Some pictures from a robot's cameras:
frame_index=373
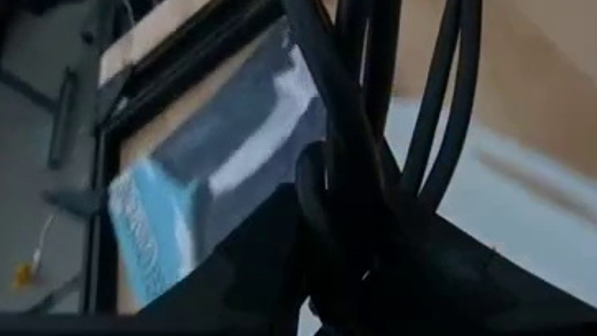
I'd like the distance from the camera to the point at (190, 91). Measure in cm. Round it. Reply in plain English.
Looking through the camera, the point at (190, 91) is about 48 cm away.
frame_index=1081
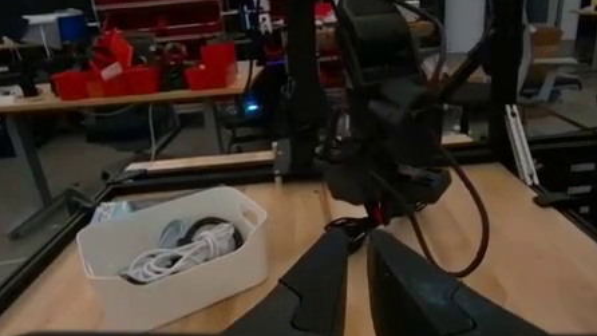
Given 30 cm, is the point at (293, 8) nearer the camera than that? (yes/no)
no
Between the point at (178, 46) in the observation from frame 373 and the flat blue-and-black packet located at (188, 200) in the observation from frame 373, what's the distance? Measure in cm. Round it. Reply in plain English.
The direct distance between the point at (178, 46) in the observation from frame 373 and the flat blue-and-black packet located at (188, 200) in the observation from frame 373 works out to 18 cm.
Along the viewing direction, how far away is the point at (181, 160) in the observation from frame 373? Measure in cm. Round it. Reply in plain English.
The range from the camera to the point at (181, 160) in the observation from frame 373 is 42 cm.
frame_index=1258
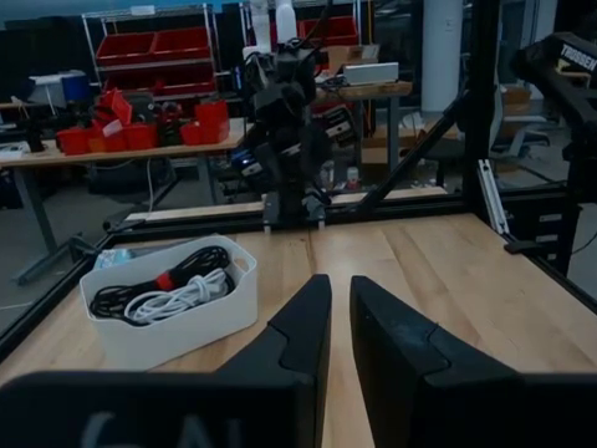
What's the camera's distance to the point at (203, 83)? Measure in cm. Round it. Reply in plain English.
The point at (203, 83) sits 356 cm from the camera.
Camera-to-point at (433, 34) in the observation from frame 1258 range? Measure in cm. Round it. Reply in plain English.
The z-distance from the camera to the point at (433, 34) in the observation from frame 1258 is 496 cm.
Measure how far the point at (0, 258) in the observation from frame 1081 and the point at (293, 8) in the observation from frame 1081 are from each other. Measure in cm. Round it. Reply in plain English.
As the crow flies, the point at (0, 258) in the observation from frame 1081 to the point at (293, 8) in the observation from frame 1081 is 231 cm.
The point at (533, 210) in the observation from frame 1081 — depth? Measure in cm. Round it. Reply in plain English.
The camera is separated from the point at (533, 210) in the observation from frame 1081 by 61 cm.
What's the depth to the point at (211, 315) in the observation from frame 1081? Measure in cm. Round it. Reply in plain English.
Relative to the camera, the point at (211, 315) in the observation from frame 1081 sits at a depth of 47 cm.
